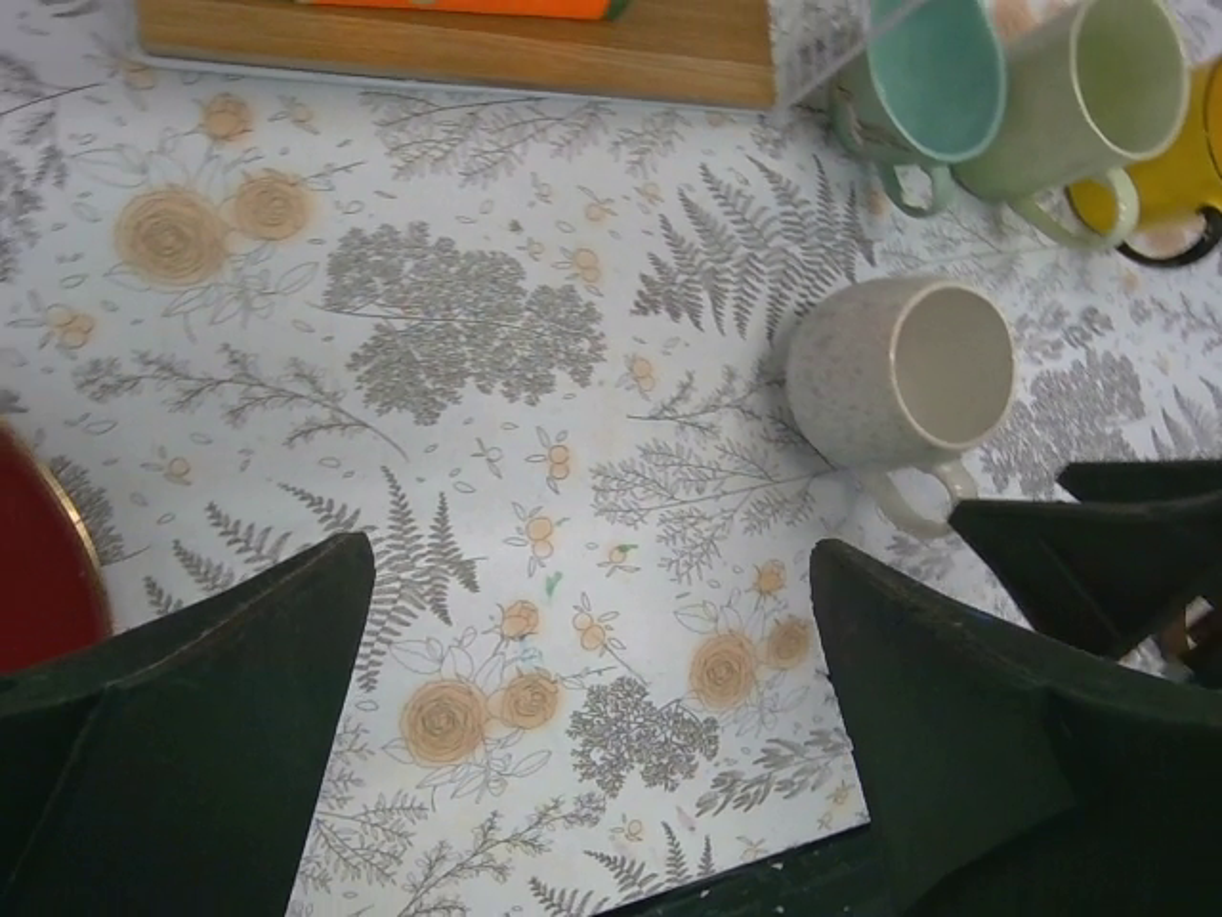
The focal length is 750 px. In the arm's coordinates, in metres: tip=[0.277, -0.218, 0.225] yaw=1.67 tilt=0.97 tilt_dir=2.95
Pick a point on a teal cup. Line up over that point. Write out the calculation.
Teal cup: at (919, 100)
Going straight down, the gripper lands at: (415, 518)
Error right in the image ≈ 0.262 m
Error up in the image ≈ 0.229 m
Image right, in the arm's axes = (cos(yaw), sin(yaw)) = (cos(1.67), sin(1.67)) = (-0.099, 0.995)
Image up, in the arm's axes = (-sin(yaw), cos(yaw)) = (-0.995, -0.099)
Move = error right × image right + error up × image up = 0.262 × (-0.099, 0.995) + 0.229 × (-0.995, -0.099) = (-0.254, 0.238) m
Target = tip + move = (0.277, -0.218) + (-0.254, 0.238) = (0.023, 0.020) m
Length of the move = √((-0.254)² + 0.238²) = 0.348 m
Lined up to begin with (within 0.02 m)? 0.348 ≥ 0.02, so no
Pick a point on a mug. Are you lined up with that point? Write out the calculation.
Mug: at (875, 409)
Going straight down, the gripper lands at: (415, 518)
Error right in the image ≈ 0.189 m
Error up in the image ≈ 0.051 m
Image right, in the arm's axes = (cos(yaw), sin(yaw)) = (cos(1.67), sin(1.67)) = (-0.099, 0.995)
Image up, in the arm's axes = (-sin(yaw), cos(yaw)) = (-0.995, -0.099)
Move = error right × image right + error up × image up = 0.189 × (-0.099, 0.995) + 0.051 × (-0.995, -0.099) = (-0.069, 0.183) m
Target = tip + move = (0.277, -0.218) + (-0.069, 0.183) = (0.208, -0.035) m
Length of the move = √((-0.069)² + 0.183²) = 0.196 m
Lined up (within 0.02 m)? 0.196 ≥ 0.02, so no
